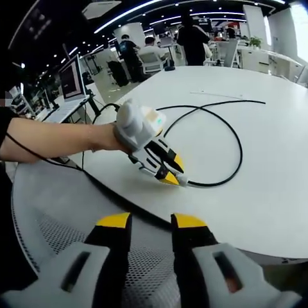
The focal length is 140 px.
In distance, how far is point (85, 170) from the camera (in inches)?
17.05

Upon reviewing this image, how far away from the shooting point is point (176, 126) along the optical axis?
452 millimetres

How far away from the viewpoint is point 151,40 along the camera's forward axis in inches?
74.12

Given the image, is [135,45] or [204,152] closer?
[204,152]

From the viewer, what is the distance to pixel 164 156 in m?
0.30

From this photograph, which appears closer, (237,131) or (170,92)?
(237,131)

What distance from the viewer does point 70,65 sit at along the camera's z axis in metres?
0.52

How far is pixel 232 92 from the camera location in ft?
1.73

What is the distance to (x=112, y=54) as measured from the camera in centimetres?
303.2

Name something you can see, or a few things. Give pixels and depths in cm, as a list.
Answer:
- gland (182, 181): 30.5 cm

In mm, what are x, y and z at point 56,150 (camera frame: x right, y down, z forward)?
(-190, -8, 216)

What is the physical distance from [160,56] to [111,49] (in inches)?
78.28

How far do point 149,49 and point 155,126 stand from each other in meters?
2.58

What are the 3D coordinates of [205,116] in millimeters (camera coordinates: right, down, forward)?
(185, -135, 448)

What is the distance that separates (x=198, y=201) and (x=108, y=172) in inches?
10.71

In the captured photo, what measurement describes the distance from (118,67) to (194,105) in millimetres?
3613

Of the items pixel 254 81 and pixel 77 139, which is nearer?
pixel 77 139

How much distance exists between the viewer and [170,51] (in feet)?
8.97
